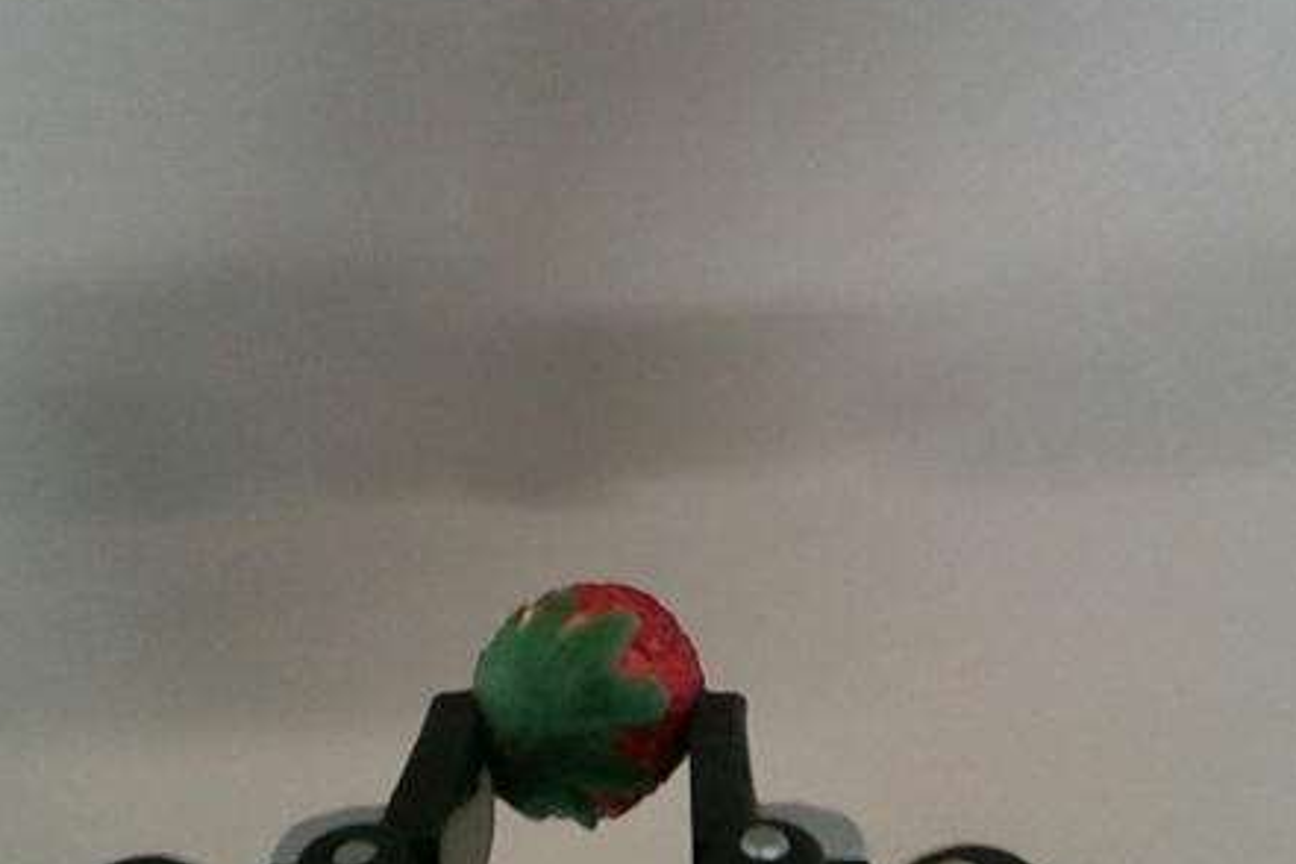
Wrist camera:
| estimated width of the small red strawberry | 30mm |
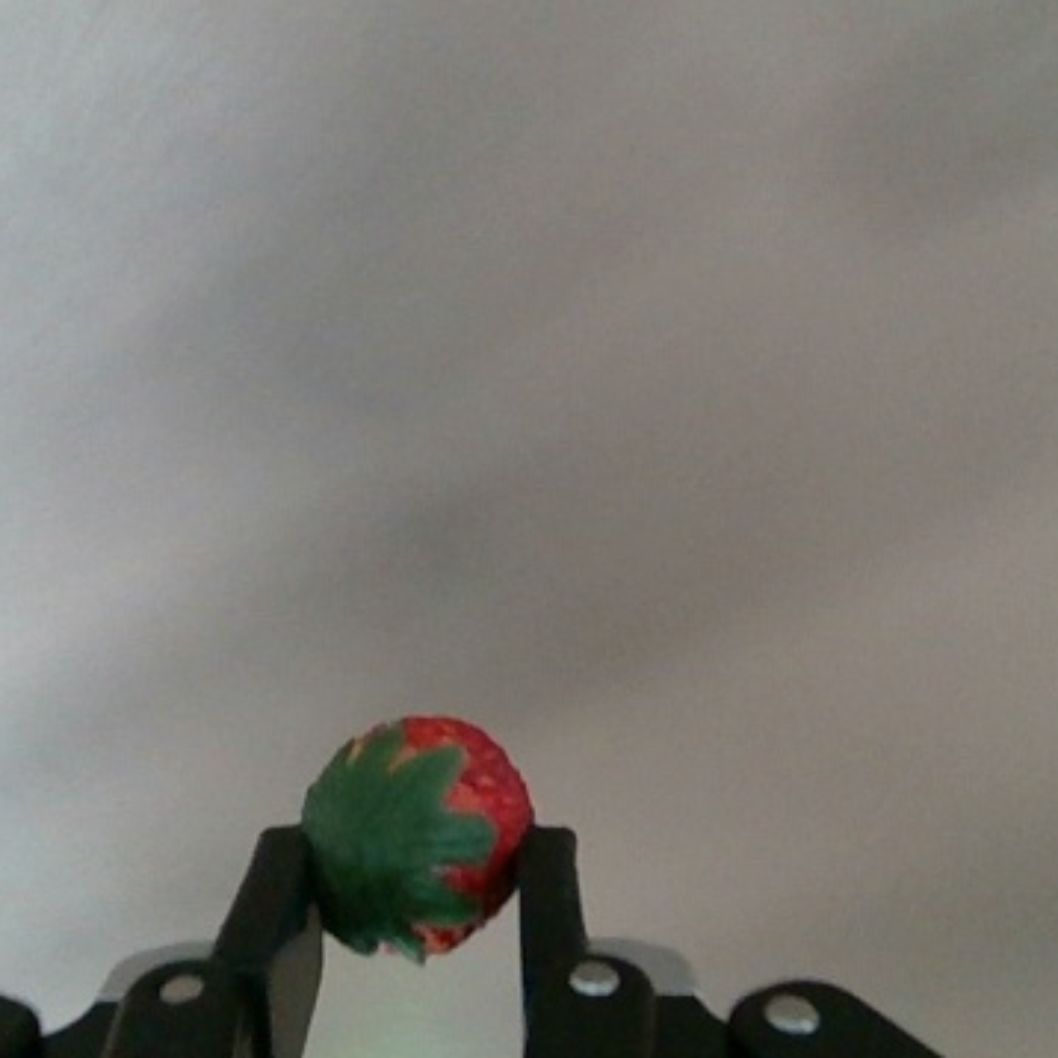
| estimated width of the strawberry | 30mm |
